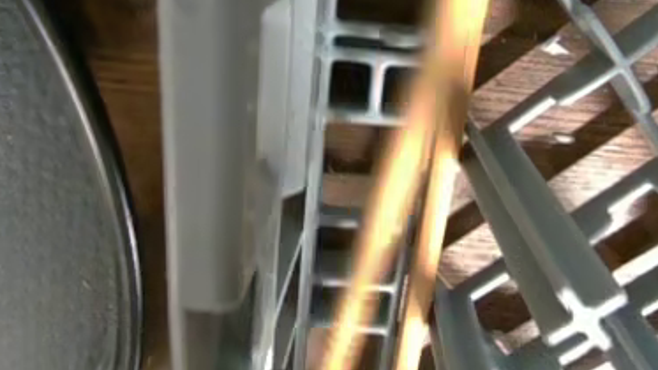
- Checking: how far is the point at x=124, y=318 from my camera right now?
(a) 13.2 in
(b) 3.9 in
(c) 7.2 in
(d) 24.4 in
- c
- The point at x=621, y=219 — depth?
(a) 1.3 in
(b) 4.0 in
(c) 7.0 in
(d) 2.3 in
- c
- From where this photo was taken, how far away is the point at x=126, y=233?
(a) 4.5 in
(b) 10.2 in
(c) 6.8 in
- c
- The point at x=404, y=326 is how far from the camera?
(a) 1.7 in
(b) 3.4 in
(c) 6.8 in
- c
